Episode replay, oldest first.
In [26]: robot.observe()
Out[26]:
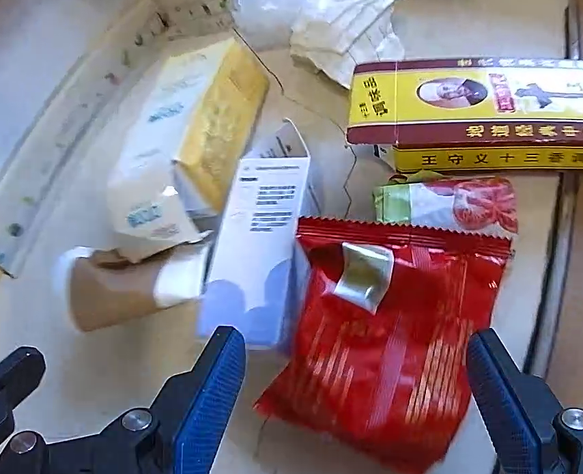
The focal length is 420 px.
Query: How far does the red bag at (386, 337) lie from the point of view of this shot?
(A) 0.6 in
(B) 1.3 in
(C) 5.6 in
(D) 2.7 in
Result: C
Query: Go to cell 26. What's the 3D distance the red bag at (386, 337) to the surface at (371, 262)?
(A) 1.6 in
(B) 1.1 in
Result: B
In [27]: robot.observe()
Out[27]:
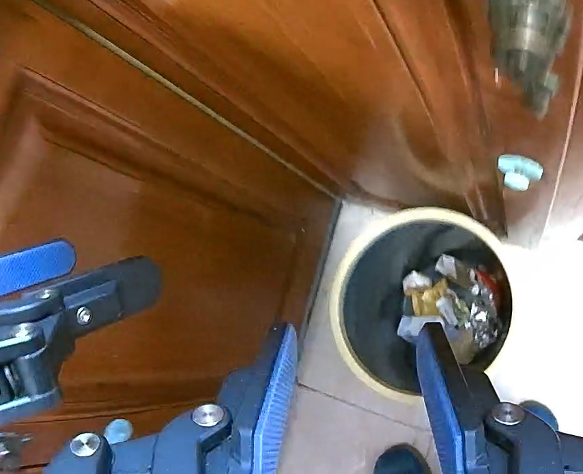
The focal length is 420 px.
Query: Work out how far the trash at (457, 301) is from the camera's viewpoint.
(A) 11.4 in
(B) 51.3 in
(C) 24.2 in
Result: C
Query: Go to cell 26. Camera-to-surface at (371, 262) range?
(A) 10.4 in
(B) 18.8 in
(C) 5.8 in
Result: C
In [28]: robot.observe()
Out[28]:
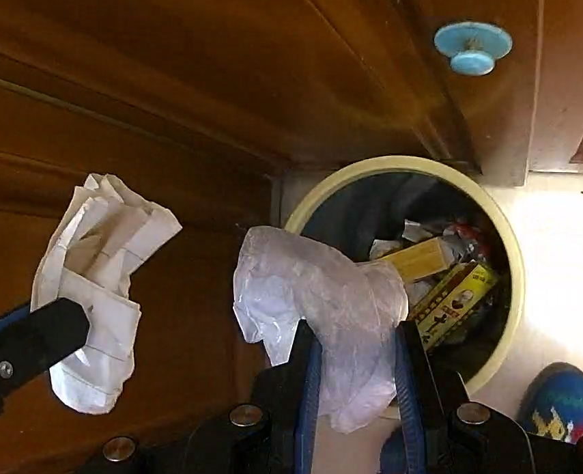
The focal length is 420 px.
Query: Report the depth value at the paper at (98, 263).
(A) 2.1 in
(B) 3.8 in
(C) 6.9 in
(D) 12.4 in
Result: C
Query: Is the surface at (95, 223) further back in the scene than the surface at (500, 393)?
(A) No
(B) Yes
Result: A
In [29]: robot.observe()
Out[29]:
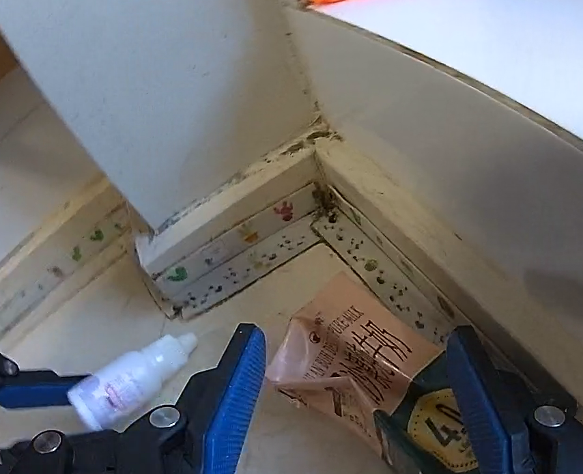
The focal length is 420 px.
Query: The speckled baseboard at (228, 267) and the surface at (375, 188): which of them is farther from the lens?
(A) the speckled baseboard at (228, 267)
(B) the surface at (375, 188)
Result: A
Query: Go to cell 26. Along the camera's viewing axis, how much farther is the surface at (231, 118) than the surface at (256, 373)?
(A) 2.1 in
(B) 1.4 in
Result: A
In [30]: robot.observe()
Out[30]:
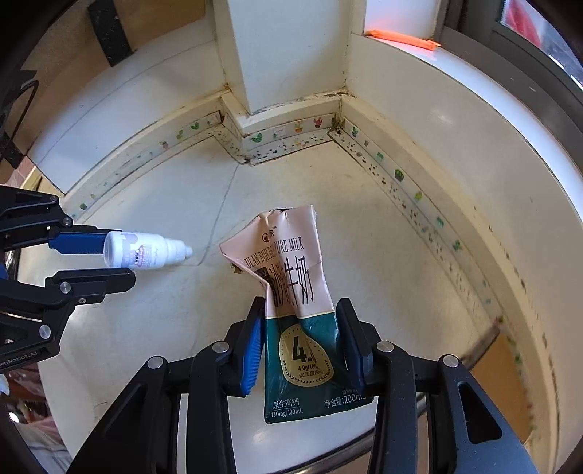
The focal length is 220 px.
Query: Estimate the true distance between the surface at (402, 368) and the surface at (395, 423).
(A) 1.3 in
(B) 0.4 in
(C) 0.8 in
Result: A
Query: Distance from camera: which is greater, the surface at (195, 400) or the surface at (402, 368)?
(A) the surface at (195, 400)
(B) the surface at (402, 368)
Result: B
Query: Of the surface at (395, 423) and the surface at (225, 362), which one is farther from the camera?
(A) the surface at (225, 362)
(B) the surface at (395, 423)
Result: A
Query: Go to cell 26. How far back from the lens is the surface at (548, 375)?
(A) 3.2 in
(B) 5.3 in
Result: B
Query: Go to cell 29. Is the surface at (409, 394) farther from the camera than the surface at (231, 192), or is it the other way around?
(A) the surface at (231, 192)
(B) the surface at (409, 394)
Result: A
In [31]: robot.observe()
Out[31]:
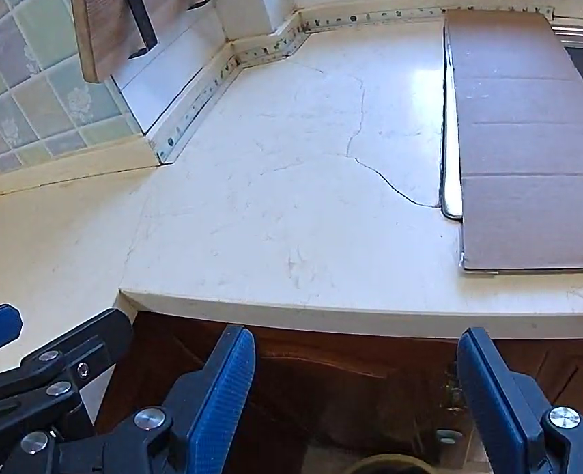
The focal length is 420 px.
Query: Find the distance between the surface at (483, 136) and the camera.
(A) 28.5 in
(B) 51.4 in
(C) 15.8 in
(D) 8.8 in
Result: C
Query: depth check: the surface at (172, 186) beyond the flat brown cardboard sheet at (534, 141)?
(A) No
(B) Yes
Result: B
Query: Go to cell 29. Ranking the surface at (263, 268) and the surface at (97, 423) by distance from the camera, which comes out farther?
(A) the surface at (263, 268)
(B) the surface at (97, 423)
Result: A
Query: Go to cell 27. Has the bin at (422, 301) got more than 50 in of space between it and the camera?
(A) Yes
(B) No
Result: B
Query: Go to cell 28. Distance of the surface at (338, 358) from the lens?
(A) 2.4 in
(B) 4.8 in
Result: B
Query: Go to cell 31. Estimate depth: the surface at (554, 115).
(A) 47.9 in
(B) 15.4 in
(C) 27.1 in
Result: B
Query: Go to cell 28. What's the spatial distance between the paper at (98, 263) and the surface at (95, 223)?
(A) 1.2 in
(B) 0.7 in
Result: B
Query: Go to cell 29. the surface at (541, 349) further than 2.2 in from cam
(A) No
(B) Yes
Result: B
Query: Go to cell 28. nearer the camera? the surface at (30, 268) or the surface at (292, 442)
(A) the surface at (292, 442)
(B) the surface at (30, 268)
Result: A
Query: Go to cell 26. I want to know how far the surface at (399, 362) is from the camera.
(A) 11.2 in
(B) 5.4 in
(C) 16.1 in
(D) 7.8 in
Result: B
